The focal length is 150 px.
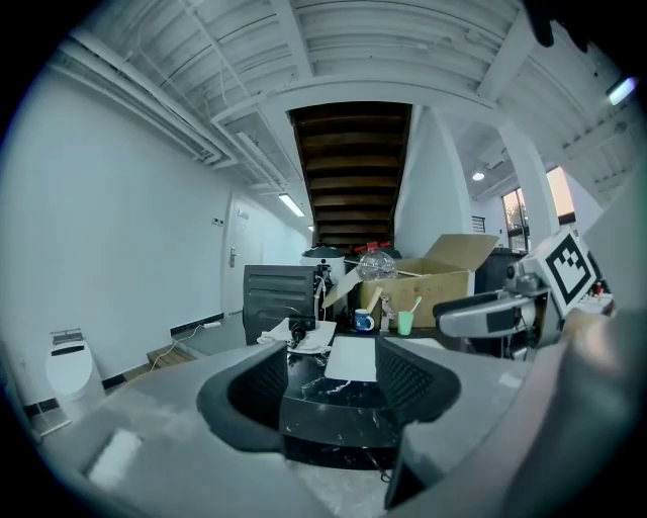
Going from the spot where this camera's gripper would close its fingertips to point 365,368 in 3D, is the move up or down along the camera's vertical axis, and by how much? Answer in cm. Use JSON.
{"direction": "down", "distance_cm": 24.7}

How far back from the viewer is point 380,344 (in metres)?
0.09

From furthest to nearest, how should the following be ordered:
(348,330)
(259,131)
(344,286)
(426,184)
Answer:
(259,131) → (426,184) → (344,286) → (348,330)

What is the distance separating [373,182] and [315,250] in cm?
116.0

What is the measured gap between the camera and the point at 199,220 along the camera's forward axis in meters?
1.64

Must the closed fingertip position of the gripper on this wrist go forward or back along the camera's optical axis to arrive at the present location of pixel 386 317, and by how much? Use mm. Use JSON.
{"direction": "forward", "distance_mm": 530}

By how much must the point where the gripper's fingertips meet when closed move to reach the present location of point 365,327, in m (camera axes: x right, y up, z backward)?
(0.153, -0.222, -0.507)

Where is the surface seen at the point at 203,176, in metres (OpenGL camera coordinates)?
(-1.701, 1.189, -1.578)

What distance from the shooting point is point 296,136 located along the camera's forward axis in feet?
4.54

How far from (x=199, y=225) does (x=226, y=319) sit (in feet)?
4.70

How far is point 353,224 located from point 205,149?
235.5cm

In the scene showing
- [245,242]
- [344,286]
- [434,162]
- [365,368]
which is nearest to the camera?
[365,368]

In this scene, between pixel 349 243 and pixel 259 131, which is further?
pixel 349 243

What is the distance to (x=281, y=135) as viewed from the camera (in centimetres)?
140.8

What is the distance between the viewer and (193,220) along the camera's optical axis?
1543 millimetres

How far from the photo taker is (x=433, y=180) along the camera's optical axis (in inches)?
44.43

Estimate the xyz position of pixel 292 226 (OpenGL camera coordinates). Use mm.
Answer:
(-1082, 1138, -4527)

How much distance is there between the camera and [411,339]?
56.0 cm

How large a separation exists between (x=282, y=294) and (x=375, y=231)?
2.00 metres

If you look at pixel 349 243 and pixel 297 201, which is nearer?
pixel 349 243

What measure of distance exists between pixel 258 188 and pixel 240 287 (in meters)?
1.90

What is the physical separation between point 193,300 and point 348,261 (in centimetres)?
199.4

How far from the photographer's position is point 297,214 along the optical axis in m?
3.97

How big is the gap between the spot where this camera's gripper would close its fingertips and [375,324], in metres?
0.64

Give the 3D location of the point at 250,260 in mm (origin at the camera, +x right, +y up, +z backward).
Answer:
(-1511, 52, -2771)

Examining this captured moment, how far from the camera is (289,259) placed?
14.438 ft

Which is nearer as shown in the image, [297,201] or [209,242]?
[209,242]
